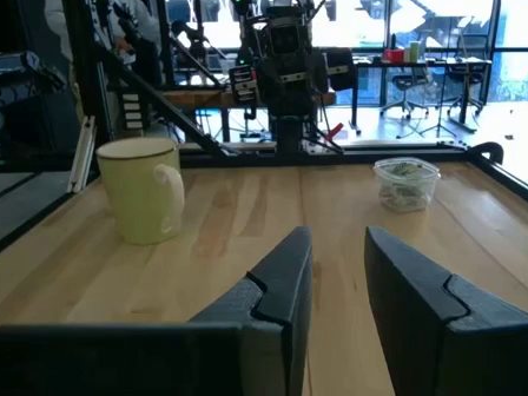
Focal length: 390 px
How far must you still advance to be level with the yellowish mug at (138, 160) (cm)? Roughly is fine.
~32 centimeters
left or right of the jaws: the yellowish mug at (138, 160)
left
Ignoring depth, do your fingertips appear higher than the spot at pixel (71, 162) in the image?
no
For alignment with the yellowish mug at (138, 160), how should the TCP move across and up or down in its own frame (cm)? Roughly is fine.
left 20 centimeters, then down 7 centimeters
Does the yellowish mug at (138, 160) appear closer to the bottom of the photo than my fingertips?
no
